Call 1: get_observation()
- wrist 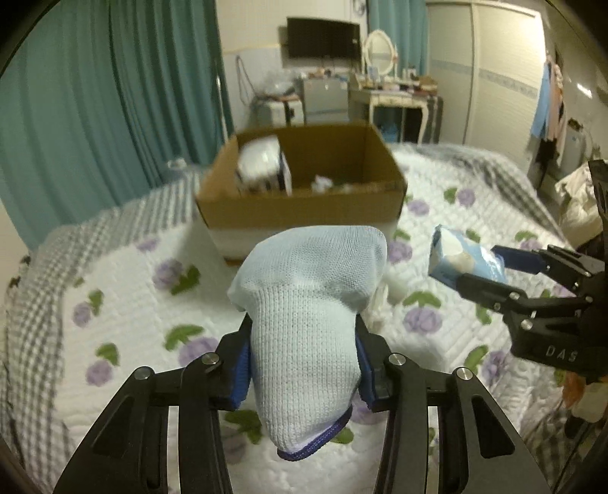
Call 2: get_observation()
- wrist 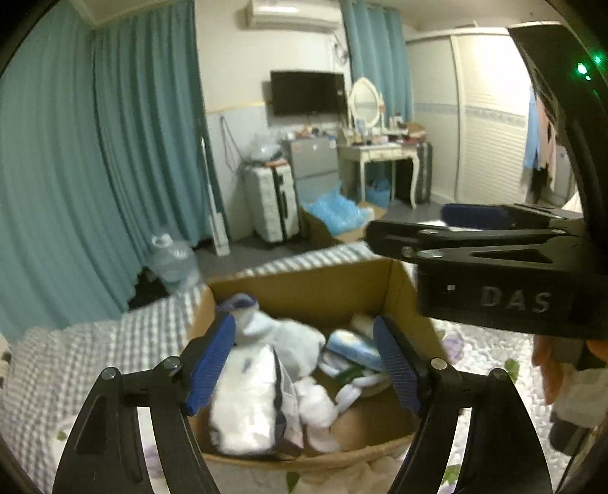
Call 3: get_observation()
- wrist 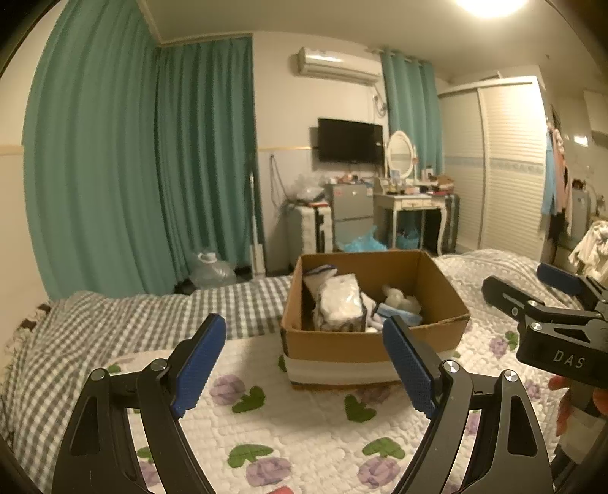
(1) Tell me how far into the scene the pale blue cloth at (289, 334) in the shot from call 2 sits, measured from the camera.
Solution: 25.4 cm
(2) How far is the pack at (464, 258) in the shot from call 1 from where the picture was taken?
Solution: 13.8 cm
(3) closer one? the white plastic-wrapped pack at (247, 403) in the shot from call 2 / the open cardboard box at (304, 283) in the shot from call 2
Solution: the white plastic-wrapped pack
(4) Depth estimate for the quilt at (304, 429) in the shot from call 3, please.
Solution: 21.7 cm
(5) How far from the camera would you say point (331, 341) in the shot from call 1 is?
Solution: 8.5 cm
